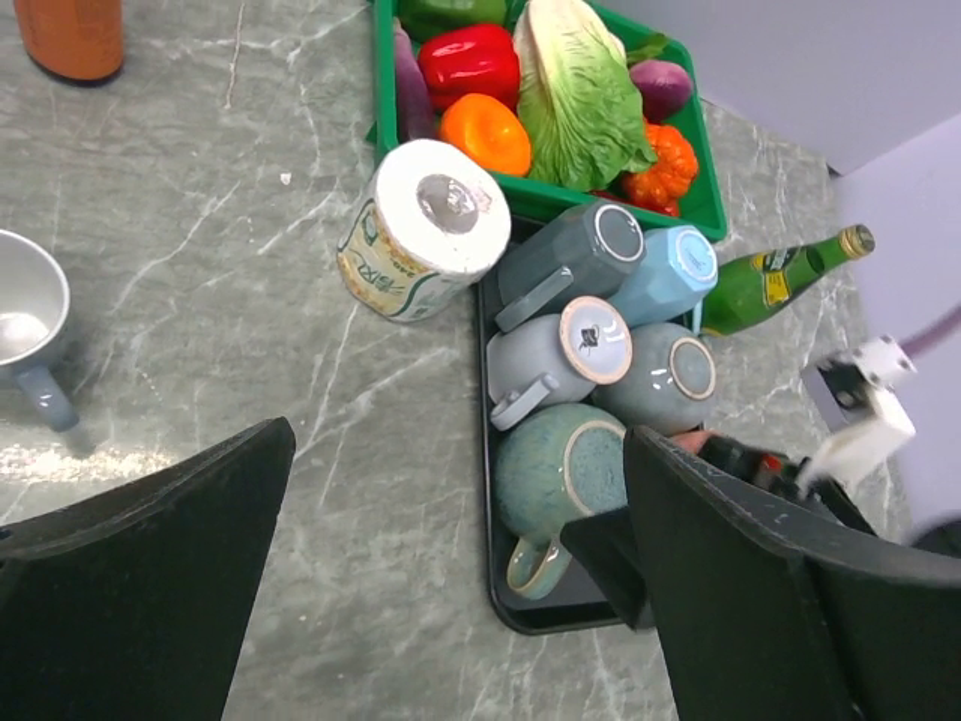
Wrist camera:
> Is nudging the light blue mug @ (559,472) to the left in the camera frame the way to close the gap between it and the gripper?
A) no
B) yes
B)
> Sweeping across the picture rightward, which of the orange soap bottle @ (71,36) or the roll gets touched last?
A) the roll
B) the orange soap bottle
A)
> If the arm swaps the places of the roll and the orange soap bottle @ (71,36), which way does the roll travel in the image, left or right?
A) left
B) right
A)
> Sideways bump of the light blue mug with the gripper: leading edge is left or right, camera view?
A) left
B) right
B)
